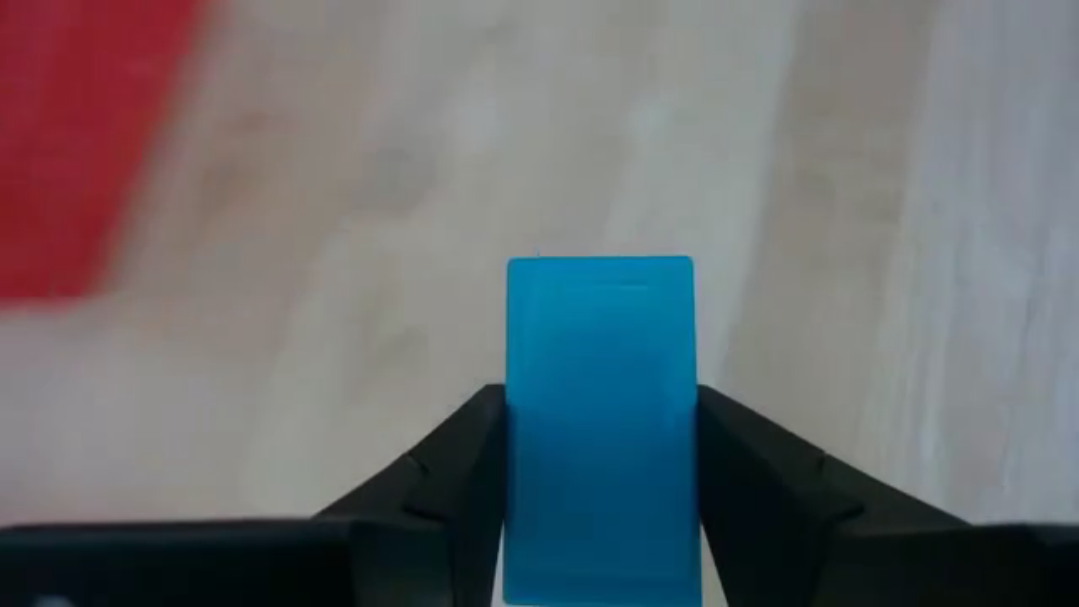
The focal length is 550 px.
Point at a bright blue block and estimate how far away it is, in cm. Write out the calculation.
Location: (601, 353)
Opposite edges: (509, 431), (693, 431)
Apparent size = 693 - 509 = 184 px
Actual size ≈ 3.1 cm
Distance = focal length * actual size / apparent size = 550 * 3.1 / 184 = 9.3 cm
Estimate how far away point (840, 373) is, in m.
0.174
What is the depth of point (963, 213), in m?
0.181
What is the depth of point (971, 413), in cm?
17.2
